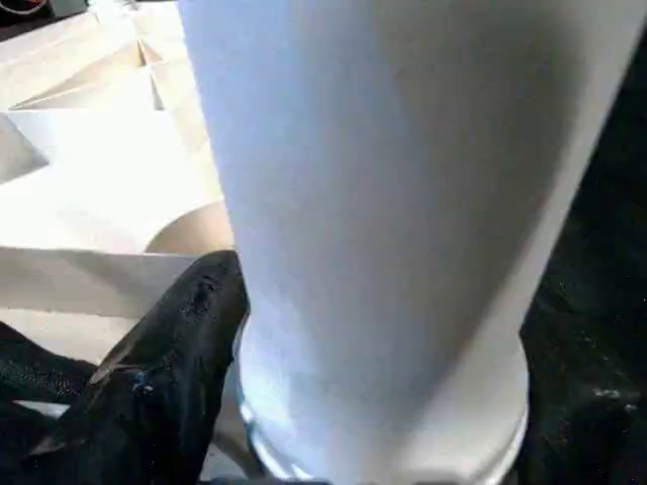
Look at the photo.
### closer to camera: the spot at column 132, row 121 or the spot at column 607, row 181?
I'd say the spot at column 607, row 181.

### Is the spot at column 618, row 209 farther from the camera than the spot at column 57, row 126? Answer yes or no.
no

### Distance from the spot at column 77, row 431 to the spot at column 57, row 126, in meters?
About 0.267m.

### Need depth of the spot at column 77, row 431 from the camera. [meters]
It's about 0.066m away.

### Would you say the spot at column 77, row 133 sits under 0.6m away from the camera? Answer yes or no.
yes

### What's the range from the camera to the spot at column 89, row 137, in meters?
Approximately 0.265m.

### Distance of the spot at column 607, row 181 relative to the spot at column 89, row 137, in meters?
Best guess: 0.322m.

